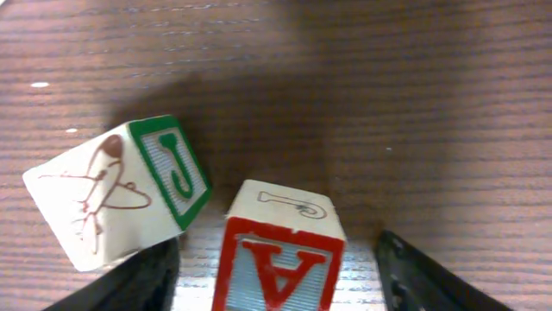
Input: On a round trip from its current spot to the airplane drawing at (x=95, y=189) and back, does the gripper's return leg head left in the camera view?
Output: no
Input: Suppose a half-photo thumbnail must exclude the block at (x=119, y=191). Which half, right or left, should it show?
Output: right
